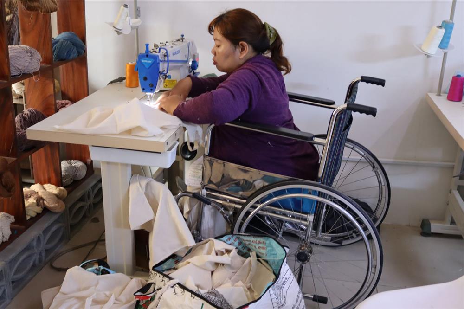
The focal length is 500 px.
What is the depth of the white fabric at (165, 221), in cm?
178.1
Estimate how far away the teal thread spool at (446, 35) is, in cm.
219.7
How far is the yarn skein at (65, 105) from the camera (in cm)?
236.7
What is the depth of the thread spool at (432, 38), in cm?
217.9
